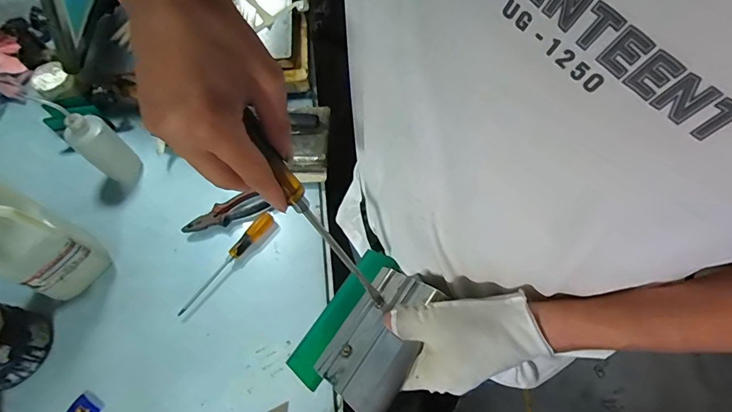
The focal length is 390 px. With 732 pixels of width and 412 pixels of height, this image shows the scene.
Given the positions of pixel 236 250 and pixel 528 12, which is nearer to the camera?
pixel 528 12

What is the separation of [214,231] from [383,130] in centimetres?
57.7

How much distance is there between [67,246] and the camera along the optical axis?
65.5cm

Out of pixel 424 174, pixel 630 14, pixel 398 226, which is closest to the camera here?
pixel 630 14

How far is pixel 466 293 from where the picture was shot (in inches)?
13.60

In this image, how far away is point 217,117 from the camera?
21.8cm

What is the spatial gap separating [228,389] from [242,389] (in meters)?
0.025

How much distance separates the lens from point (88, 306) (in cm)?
72.7

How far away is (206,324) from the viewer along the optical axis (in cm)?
71.5

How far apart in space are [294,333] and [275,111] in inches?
21.25

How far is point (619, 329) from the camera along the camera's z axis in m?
0.295

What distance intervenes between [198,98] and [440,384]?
0.279 meters

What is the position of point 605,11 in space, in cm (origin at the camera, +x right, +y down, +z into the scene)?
(9.0, -7.3, 14.6)

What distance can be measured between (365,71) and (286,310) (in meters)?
0.536

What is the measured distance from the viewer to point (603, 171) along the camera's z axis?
0.665ft

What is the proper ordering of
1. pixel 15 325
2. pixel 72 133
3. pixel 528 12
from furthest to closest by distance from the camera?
pixel 72 133 → pixel 15 325 → pixel 528 12

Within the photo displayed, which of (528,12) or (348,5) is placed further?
(348,5)

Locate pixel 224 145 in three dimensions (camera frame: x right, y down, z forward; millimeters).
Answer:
(-84, -36, 231)

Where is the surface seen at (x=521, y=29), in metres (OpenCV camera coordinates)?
(0.069, -0.078, 0.173)

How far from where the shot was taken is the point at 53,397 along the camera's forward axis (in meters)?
0.665

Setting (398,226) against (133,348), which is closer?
(398,226)

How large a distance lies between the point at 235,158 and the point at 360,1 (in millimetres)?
146

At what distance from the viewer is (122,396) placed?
663mm
